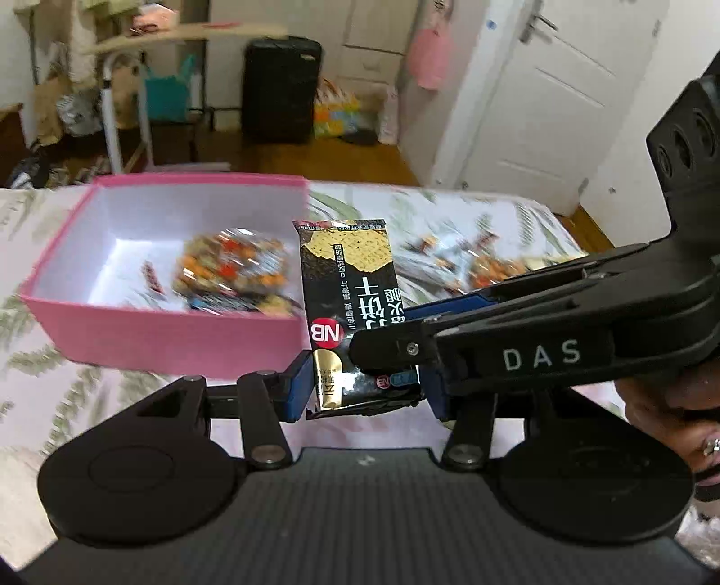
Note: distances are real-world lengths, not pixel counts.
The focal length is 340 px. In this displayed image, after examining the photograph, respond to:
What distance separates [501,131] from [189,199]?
4.543 feet

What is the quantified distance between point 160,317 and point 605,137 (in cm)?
199.6

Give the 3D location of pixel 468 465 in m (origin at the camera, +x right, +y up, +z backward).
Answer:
(0.020, -0.037, -0.057)

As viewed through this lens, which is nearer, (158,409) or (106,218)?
(158,409)

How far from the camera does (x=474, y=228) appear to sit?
22.56 inches

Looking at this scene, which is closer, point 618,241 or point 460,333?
point 460,333

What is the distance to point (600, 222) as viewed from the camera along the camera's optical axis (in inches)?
61.03

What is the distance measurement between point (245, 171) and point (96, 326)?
126.5 cm

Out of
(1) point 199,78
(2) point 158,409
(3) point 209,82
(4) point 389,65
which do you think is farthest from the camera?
(4) point 389,65

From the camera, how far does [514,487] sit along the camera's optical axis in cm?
4.8

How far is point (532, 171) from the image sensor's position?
1.50 meters

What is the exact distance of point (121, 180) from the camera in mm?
336

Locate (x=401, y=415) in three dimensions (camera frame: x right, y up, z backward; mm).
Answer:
(37, -139, -321)

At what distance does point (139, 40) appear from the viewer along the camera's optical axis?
587 millimetres

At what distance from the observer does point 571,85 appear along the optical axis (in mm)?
1146

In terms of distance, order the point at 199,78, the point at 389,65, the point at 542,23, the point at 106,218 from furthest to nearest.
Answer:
the point at 389,65
the point at 199,78
the point at 542,23
the point at 106,218

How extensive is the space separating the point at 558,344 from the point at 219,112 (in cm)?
186.5

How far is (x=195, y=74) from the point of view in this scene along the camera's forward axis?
120.6cm

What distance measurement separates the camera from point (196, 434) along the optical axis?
0.199 ft

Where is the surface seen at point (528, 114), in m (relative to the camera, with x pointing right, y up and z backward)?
(0.739, 0.740, -1.269)

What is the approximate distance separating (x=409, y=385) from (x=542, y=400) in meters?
0.09

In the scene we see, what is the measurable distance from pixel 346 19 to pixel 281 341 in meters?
1.73

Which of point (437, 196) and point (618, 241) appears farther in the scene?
point (618, 241)
